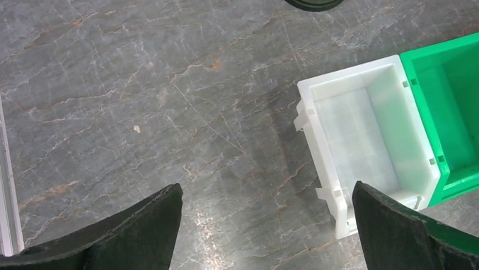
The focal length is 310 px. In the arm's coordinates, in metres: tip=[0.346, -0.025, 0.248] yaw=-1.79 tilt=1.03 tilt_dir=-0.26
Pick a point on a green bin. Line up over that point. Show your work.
Green bin: at (468, 104)
Going straight down, the gripper lands at: (255, 197)
Error right in the picture: about 0.280 m
Error up in the picture: about 0.122 m
Picture right, in the arm's axes = (cos(yaw), sin(yaw)) = (cos(-1.79), sin(-1.79)) = (-0.217, -0.976)
Picture up, in the arm's axes = (-sin(yaw), cos(yaw)) = (0.976, -0.217)
Move = error right * picture right + error up * picture up = 0.280 * (-0.217, -0.976) + 0.122 * (0.976, -0.217) = (0.058, -0.300) m
New position = tip + move = (0.346, -0.025) + (0.058, -0.300) = (0.404, -0.325) m
Length of the move = sqrt(0.058^2 + (-0.300)^2) = 0.306 m
Lined up before moving (within 0.02 m)? 0.306 >= 0.02, so no
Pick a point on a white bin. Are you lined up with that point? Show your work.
White bin: at (359, 123)
Going straight down, the gripper lands at: (255, 197)
Error right in the picture: about 0.137 m
Error up in the picture: about 0.097 m
Picture right, in the arm's axes = (cos(yaw), sin(yaw)) = (cos(-1.79), sin(-1.79)) = (-0.217, -0.976)
Picture up, in the arm's axes = (-sin(yaw), cos(yaw)) = (0.976, -0.217)
Move = error right * picture right + error up * picture up = 0.137 * (-0.217, -0.976) + 0.097 * (0.976, -0.217) = (0.065, -0.155) m
New position = tip + move = (0.346, -0.025) + (0.065, -0.155) = (0.411, -0.180) m
Length of the move = sqrt(0.065^2 + (-0.155)^2) = 0.168 m
Lined up (within 0.02 m)? 0.168 >= 0.02, so no
